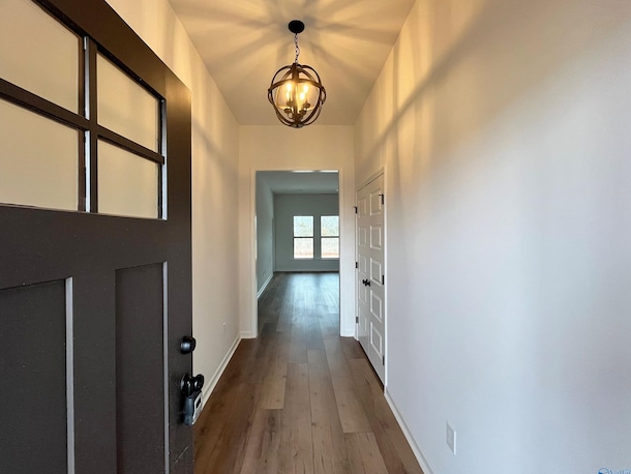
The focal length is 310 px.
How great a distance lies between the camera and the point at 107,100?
2.50 feet

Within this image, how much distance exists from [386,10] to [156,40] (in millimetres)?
1447

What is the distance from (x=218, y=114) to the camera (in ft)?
10.1

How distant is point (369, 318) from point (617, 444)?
104 inches

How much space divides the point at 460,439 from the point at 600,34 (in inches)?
63.0

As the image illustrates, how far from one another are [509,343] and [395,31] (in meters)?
2.18

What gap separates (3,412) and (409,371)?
6.92 feet

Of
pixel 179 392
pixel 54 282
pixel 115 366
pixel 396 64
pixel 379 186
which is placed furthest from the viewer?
pixel 379 186

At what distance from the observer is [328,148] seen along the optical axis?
4.16 metres

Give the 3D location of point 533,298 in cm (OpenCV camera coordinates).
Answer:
(71, 20, 102)

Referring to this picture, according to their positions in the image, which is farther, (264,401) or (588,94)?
(264,401)

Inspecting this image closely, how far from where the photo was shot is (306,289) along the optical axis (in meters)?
7.89

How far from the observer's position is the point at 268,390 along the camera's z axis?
2749 millimetres

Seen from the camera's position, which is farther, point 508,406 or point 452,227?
point 452,227

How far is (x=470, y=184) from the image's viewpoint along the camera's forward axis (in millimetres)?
1385

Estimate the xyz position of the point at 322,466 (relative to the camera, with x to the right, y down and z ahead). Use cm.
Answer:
(4, 138, 187)

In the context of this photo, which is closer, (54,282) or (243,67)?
(54,282)

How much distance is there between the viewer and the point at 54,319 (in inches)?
22.4

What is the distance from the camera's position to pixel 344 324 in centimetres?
418

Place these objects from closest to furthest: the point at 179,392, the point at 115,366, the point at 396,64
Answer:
the point at 115,366 → the point at 179,392 → the point at 396,64

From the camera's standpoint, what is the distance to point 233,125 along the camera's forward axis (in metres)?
3.75

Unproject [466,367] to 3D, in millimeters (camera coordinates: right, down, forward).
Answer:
(688, 598, 1428)

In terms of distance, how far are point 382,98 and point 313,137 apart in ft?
4.93
